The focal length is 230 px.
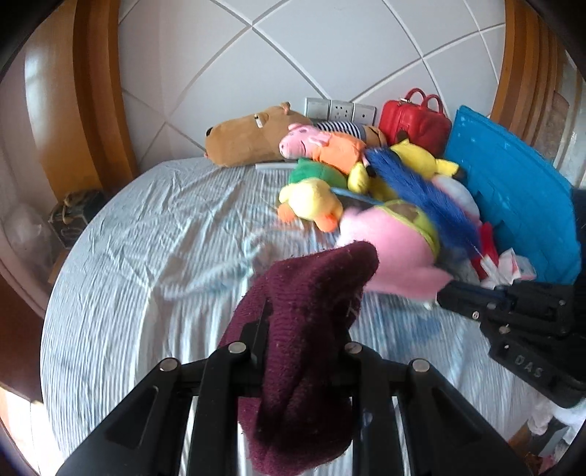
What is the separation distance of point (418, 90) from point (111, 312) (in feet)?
3.262

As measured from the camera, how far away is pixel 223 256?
0.382 meters

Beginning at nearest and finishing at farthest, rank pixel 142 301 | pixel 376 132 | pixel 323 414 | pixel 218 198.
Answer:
pixel 323 414, pixel 142 301, pixel 218 198, pixel 376 132

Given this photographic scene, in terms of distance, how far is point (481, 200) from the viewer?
421 millimetres

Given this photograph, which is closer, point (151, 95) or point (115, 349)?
point (115, 349)

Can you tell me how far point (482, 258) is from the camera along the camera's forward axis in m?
0.222

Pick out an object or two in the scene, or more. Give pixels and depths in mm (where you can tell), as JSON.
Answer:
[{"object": "blue plastic container", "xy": [513, 190]}, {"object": "maroon knit hat", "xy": [311, 311], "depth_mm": 87}, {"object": "striped bedsheet", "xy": [147, 256], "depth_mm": 366}, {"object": "red handbag", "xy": [414, 121], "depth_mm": 504}]

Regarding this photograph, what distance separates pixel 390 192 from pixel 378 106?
19.18 inches

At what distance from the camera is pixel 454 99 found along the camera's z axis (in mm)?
598

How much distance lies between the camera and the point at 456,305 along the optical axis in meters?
0.127

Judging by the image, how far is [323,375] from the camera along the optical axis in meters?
0.072

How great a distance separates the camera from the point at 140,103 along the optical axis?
514mm

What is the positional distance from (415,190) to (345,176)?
0.553 ft

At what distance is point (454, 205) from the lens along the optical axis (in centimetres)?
26.6

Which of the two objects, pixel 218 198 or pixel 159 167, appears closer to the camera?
pixel 218 198

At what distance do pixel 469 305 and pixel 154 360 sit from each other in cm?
36.1

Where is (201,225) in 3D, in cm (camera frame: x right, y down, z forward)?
(-18.4, -4.5, 43.2)

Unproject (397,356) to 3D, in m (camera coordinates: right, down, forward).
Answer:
(0.151, 0.157, 0.271)
